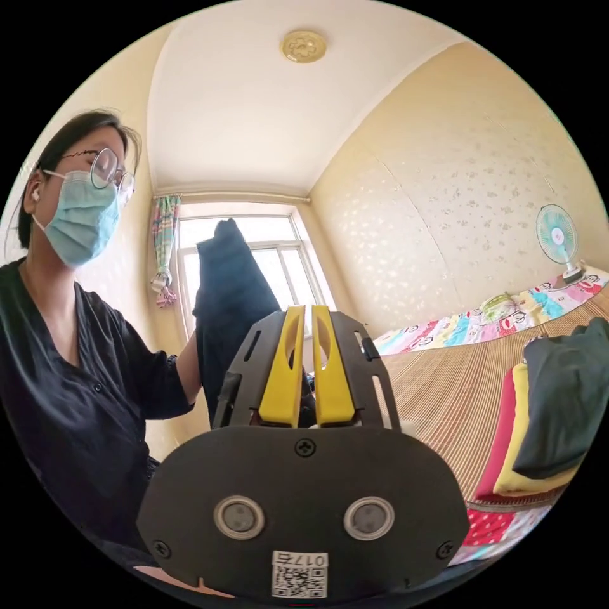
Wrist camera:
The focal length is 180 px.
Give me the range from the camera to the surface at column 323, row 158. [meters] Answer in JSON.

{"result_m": 2.375}

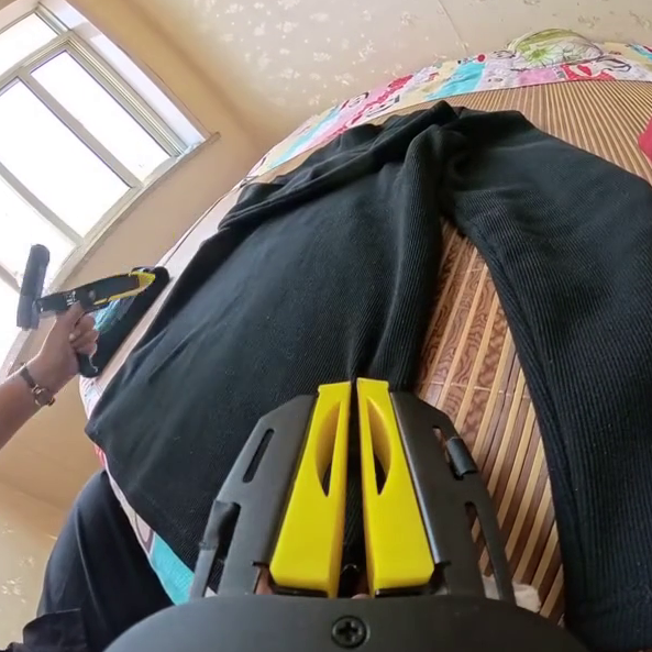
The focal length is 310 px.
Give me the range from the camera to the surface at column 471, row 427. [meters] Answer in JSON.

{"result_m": 0.139}

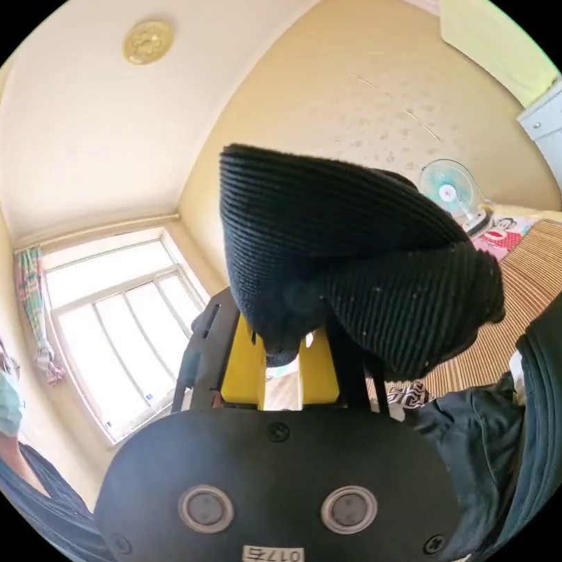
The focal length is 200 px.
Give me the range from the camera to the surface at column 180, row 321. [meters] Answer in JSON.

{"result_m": 2.358}

